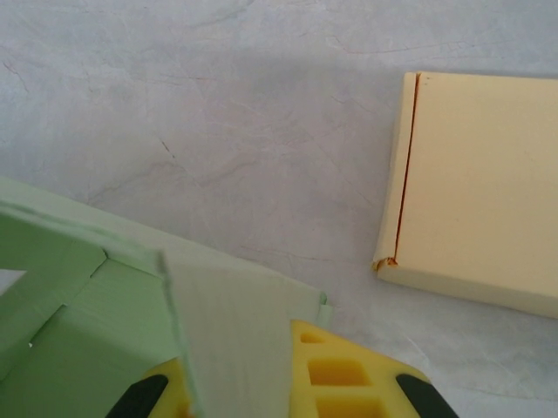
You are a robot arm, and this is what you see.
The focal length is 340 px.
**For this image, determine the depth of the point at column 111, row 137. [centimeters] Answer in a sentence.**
The point at column 111, row 137 appears at a camera distance of 25.4 centimeters.

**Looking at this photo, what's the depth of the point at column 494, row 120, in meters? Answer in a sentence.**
Along the camera's viewing axis, the point at column 494, row 120 is 0.157 meters out.

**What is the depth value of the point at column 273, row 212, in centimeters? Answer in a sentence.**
Along the camera's viewing axis, the point at column 273, row 212 is 21.1 centimeters out.

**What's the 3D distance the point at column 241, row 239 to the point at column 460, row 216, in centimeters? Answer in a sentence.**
The estimated distance from the point at column 460, row 216 to the point at column 241, row 239 is 12.0 centimeters.

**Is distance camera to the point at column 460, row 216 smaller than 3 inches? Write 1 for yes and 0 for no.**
0

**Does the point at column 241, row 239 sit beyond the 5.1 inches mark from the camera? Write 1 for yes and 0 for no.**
1

